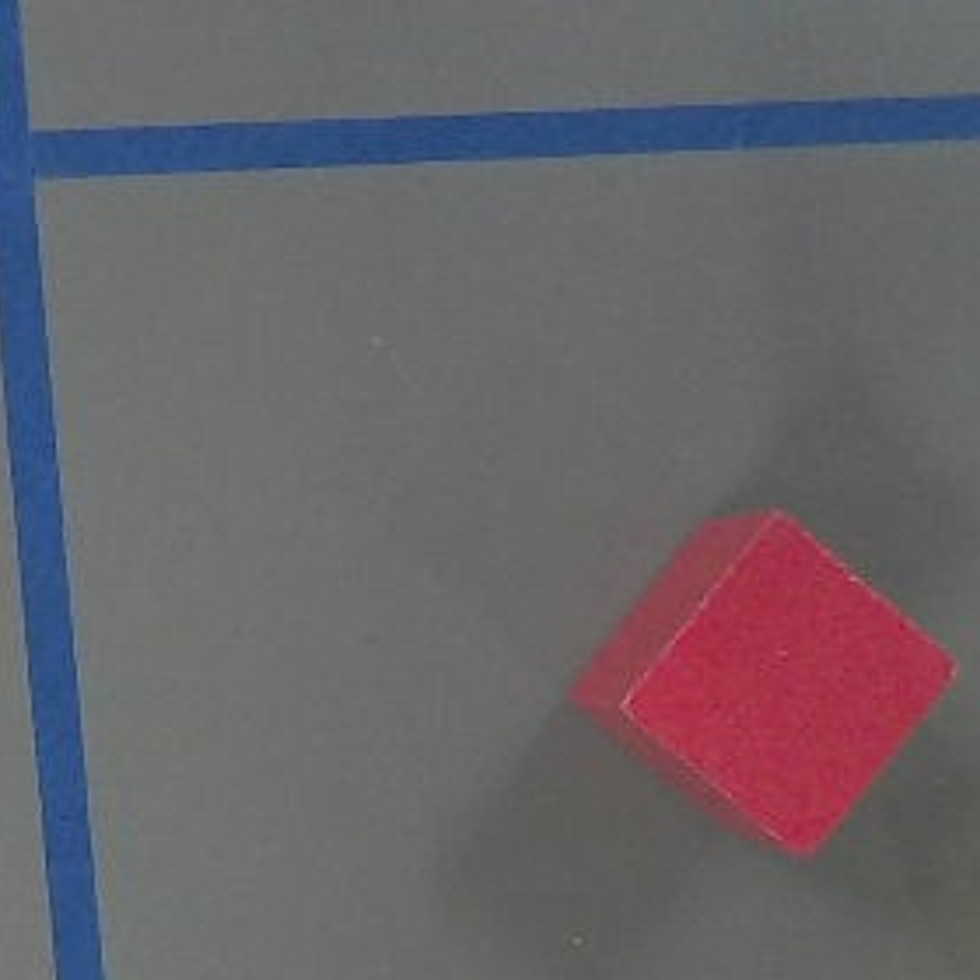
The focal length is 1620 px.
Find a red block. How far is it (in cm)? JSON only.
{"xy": [761, 673], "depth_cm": 31.8}
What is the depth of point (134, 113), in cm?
34.5
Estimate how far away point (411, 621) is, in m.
0.358
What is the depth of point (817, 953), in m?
0.374
